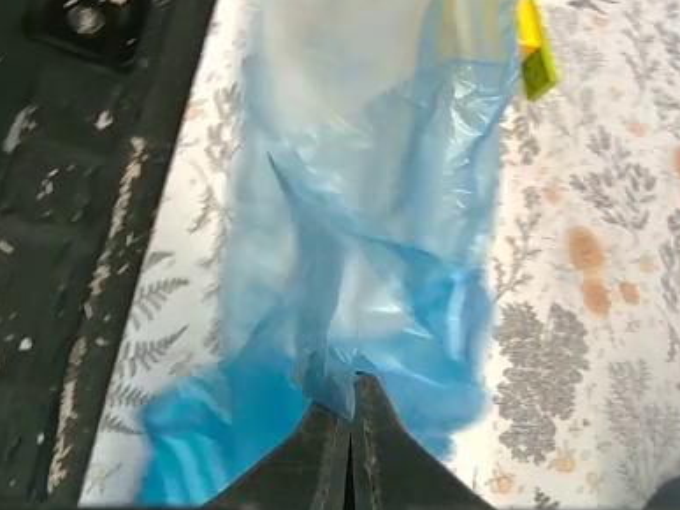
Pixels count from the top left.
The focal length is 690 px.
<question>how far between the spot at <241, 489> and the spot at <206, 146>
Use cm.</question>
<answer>Roughly 40.1 cm in a straight line.</answer>
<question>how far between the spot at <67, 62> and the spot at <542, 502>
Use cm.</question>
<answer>Roughly 43.3 cm in a straight line.</answer>
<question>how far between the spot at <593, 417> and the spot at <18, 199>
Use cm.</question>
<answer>Roughly 42.6 cm in a straight line.</answer>
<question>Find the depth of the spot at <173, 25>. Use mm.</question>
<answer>Around 490 mm.</answer>
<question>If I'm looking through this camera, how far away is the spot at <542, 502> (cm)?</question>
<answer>Around 47.4 cm.</answer>
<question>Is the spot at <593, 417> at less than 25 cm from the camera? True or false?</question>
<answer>false</answer>
